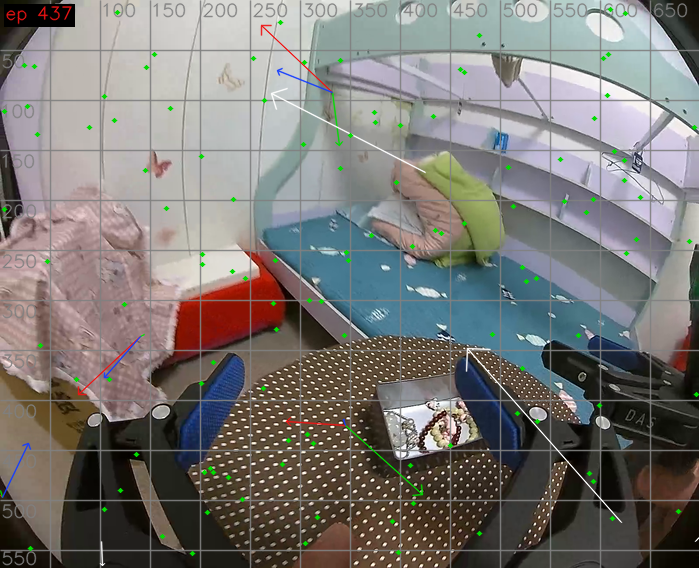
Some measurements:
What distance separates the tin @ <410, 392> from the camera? about 30 centimeters
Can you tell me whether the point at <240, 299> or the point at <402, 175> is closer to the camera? the point at <240, 299>
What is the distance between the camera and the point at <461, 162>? about 154 centimeters
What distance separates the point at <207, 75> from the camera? about 81 centimeters
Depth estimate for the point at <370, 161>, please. about 168 centimeters
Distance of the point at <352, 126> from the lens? about 146 centimeters
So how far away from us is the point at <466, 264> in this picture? about 136 centimeters
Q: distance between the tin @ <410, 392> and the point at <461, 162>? about 168 centimeters
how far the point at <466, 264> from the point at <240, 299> about 115 centimeters
